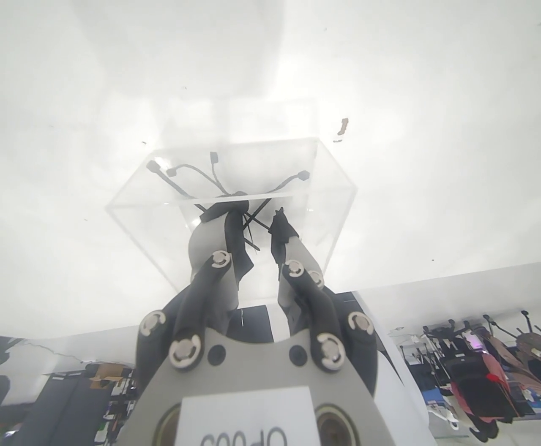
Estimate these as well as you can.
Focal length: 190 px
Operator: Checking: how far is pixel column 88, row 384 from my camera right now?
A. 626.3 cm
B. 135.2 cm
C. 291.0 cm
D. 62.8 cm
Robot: C
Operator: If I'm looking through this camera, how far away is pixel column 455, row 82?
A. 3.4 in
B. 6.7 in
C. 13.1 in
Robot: A
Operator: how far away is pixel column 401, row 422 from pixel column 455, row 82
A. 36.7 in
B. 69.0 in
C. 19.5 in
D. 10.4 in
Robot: C
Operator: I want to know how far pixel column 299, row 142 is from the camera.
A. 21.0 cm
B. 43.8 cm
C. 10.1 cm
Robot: C
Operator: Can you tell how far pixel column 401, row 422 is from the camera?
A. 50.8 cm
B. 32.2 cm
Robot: B
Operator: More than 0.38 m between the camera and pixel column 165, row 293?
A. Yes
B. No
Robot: B
